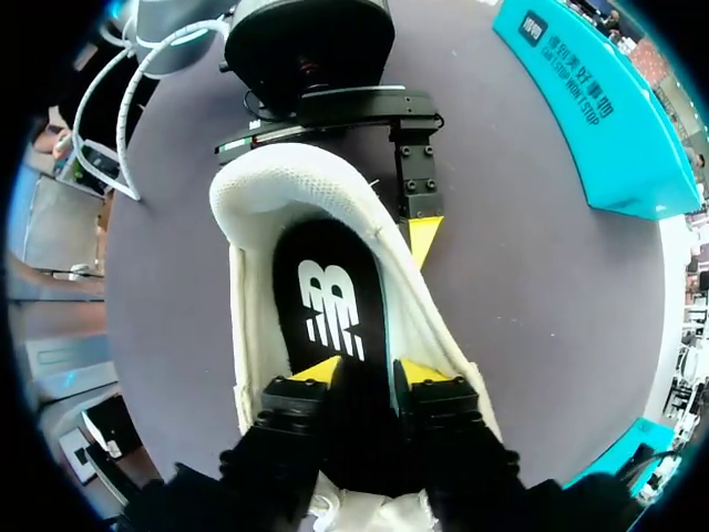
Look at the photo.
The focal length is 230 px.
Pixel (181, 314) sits 0.162 meters from the camera.
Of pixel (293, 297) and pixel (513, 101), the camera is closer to pixel (293, 297).
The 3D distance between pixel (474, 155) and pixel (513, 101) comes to 0.118 meters.
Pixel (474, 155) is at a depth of 0.168 meters.
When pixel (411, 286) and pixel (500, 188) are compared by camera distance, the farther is pixel (500, 188).
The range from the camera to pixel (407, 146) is 0.115 meters.
